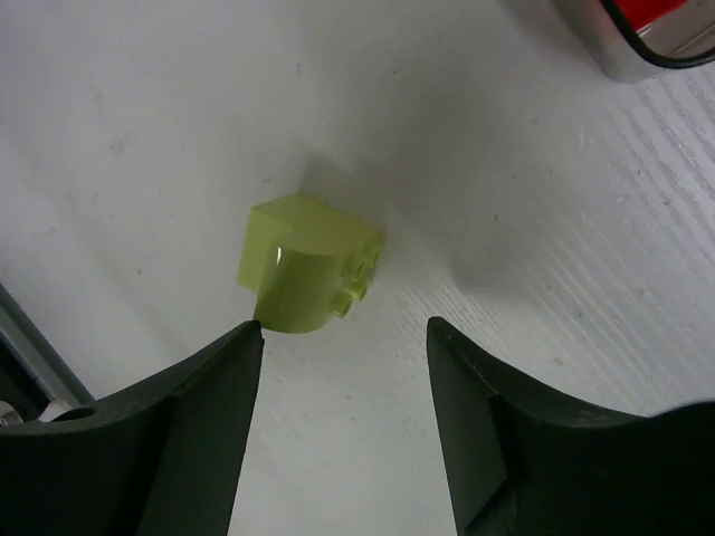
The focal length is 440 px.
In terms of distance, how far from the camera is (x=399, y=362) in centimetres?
18.8

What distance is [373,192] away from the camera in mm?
167

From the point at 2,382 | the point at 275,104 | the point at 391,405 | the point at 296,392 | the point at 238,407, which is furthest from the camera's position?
the point at 2,382

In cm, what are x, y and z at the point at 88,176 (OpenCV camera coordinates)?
(-13.9, -4.9, 22.5)

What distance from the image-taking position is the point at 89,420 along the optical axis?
0.225 ft

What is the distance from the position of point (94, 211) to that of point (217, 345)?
0.534 feet

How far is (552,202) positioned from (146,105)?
0.174 metres

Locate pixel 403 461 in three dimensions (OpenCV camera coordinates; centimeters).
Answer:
(2.1, 8.9, 20.4)

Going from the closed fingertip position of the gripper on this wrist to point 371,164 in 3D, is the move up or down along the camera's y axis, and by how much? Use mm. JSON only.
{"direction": "up", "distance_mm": 59}

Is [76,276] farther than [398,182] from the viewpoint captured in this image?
Yes

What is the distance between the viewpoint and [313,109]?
0.166 meters

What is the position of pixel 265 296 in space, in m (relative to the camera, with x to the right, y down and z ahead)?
(-0.031, 0.008, 0.145)

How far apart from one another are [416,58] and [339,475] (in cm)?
19.3

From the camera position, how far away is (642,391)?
0.499ft

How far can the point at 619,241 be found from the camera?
14.0cm

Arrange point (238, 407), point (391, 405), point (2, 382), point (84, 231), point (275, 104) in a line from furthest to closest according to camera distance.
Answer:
point (2, 382), point (84, 231), point (391, 405), point (275, 104), point (238, 407)

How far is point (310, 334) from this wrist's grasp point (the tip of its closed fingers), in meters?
0.056

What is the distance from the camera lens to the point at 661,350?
146 millimetres

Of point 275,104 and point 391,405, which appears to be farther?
point 391,405

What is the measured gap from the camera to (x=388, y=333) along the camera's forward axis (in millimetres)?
185

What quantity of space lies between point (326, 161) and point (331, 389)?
104 mm

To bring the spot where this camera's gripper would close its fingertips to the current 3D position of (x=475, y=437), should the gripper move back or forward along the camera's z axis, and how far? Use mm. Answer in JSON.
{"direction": "back", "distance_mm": 62}

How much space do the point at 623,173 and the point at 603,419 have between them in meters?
0.099

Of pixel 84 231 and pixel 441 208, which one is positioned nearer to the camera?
pixel 441 208

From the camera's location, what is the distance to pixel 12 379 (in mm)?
309

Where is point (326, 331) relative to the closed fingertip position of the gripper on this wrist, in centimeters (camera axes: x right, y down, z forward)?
(-0.9, 0.7, 4.8)

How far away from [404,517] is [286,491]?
6.9 cm
